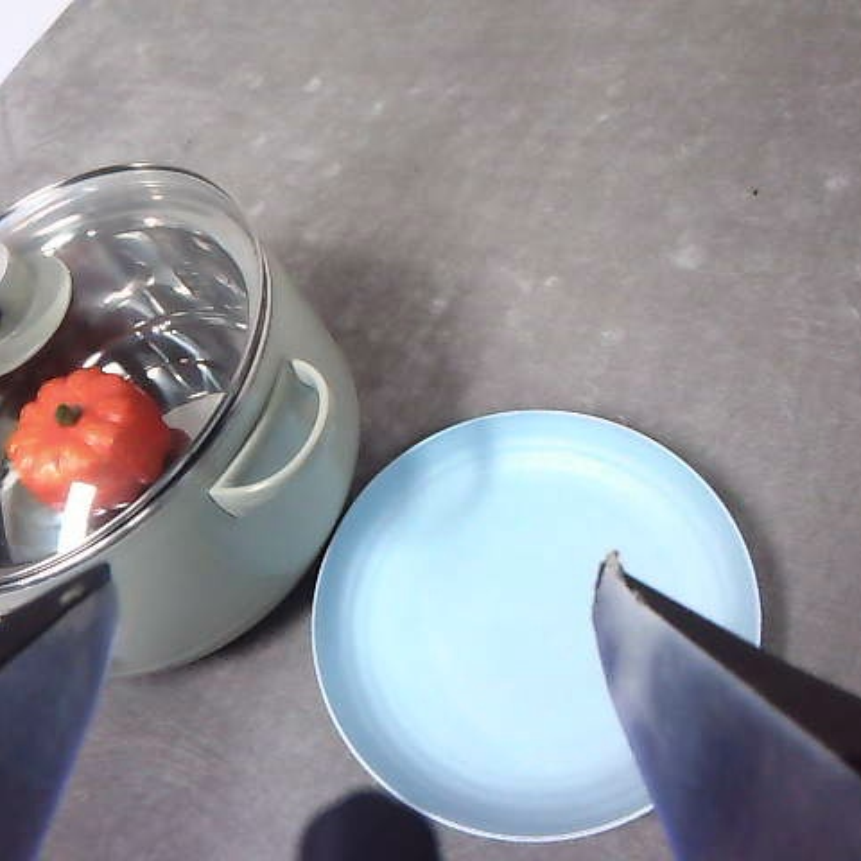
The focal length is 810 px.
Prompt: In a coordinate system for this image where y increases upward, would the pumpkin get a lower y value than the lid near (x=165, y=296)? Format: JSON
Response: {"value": "yes"}

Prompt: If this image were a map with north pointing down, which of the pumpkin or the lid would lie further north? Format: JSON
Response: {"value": "the pumpkin"}

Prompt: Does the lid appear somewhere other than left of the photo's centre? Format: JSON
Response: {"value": "no"}

